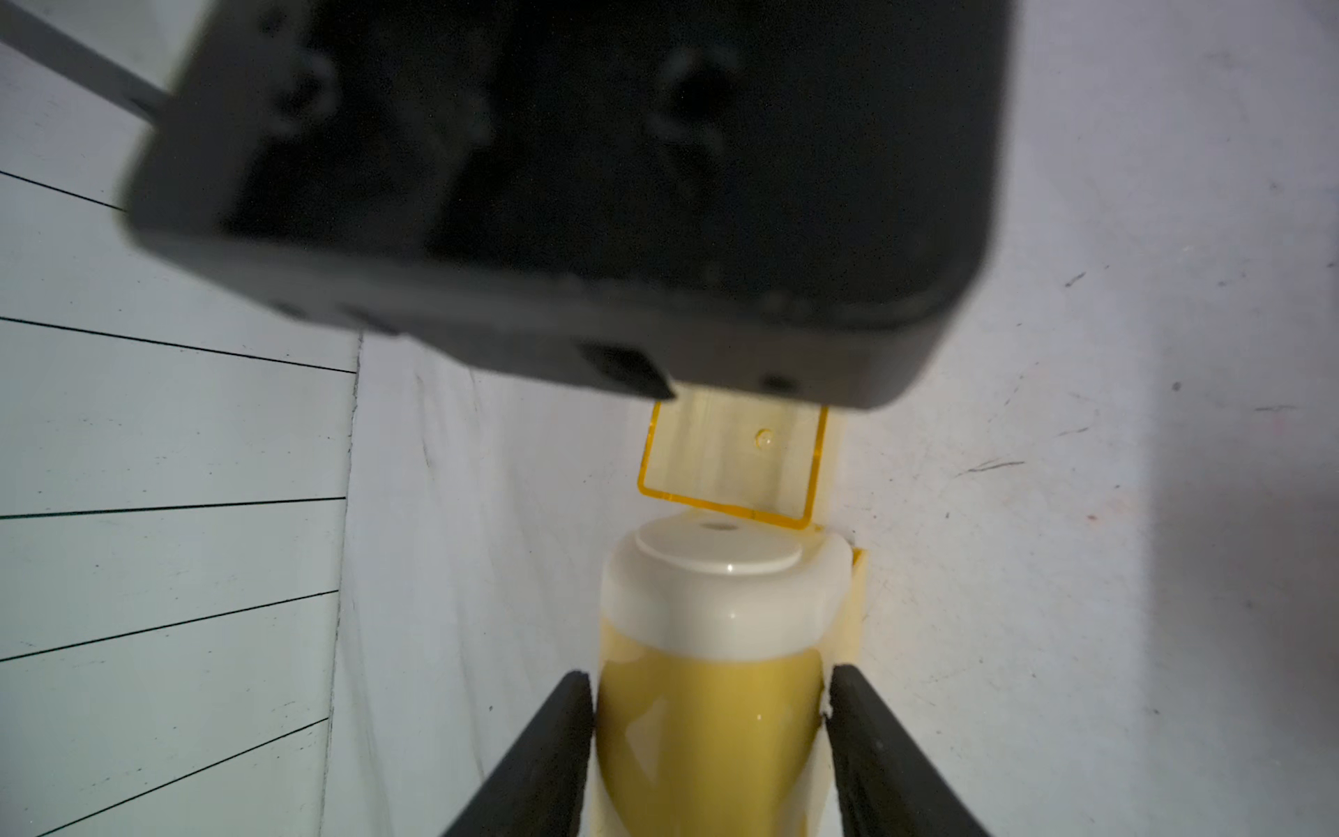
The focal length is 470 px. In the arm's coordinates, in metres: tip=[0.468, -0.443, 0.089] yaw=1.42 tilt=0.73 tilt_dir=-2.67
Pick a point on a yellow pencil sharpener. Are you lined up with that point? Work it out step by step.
Yellow pencil sharpener: at (710, 725)
Going straight down, the gripper lands at: (683, 683)
Offset right in the picture ≈ 0.015 m
Offset up in the picture ≈ 0.003 m
Picture right, in the arm's axes = (cos(yaw), sin(yaw)) = (cos(1.42), sin(1.42)) = (0.150, 0.989)
Picture up, in the arm's axes = (-sin(yaw), cos(yaw)) = (-0.989, 0.150)
Move = offset right × picture right + offset up × picture up = 0.015 × (0.150, 0.989) + 0.003 × (-0.989, 0.150) = (-0.001, 0.015) m
Target = tip + move = (0.468, -0.443) + (-0.001, 0.015) = (0.467, -0.428) m
Distance to move = √((-0.001)² + 0.015²) = 0.015 m
Lined up (within 0.02 m)? 0.015 < 0.02, so yes
